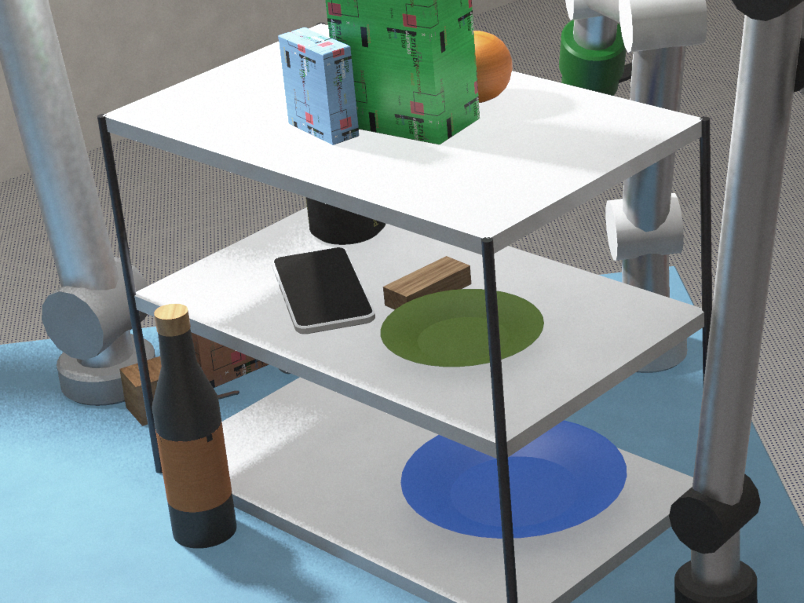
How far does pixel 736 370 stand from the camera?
5.008 ft

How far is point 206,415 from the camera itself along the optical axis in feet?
5.775

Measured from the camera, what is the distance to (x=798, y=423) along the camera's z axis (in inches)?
136.24

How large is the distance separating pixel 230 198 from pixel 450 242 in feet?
10.026

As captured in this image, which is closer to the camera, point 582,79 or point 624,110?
point 624,110

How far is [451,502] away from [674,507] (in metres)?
0.269

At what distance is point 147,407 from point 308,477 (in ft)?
0.563

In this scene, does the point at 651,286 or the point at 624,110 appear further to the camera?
the point at 651,286

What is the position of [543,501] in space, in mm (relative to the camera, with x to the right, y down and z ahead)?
(129, 182, 1804)

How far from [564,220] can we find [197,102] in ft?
8.377

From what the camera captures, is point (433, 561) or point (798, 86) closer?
point (798, 86)

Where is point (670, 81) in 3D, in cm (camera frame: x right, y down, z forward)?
(24.6, -20.1, 180.7)

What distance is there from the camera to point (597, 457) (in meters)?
1.842

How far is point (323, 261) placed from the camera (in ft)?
6.112

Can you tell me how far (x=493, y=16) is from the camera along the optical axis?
17.972 feet

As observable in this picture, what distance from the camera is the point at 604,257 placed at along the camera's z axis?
4.101 meters

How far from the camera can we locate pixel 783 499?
1807 millimetres
